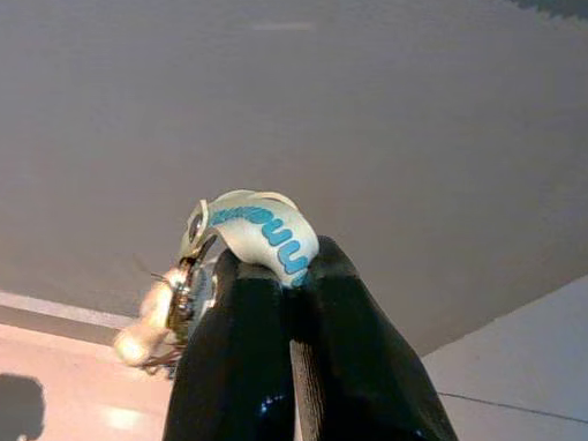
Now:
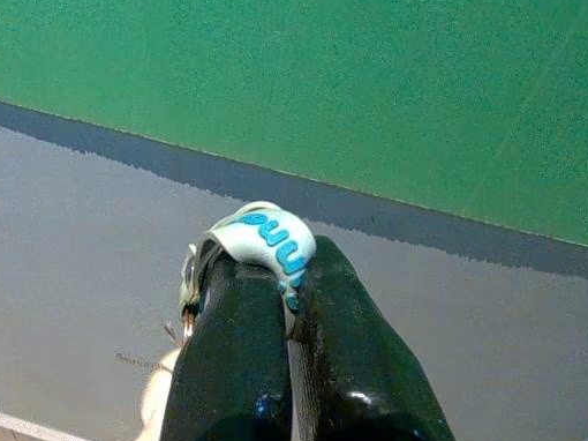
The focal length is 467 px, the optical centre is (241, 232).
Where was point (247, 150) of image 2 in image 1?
out of view
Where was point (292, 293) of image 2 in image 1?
moved
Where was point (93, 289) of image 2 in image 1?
[15, 115]
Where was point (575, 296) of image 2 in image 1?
out of view
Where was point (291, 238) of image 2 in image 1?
moved
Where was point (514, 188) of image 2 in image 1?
out of view
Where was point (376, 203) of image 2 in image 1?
out of view
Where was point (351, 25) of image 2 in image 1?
out of view
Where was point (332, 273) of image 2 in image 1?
on the gripper
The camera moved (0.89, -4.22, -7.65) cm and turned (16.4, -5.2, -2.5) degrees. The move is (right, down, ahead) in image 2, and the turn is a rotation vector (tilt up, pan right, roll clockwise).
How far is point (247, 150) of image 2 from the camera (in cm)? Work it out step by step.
Same point in image 1: out of view, so can't triangulate
Depth by eye: about 26.5 cm
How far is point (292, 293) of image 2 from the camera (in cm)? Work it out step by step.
Same point in image 1: it moved, so can't triangulate
Depth by eye: about 8.0 cm
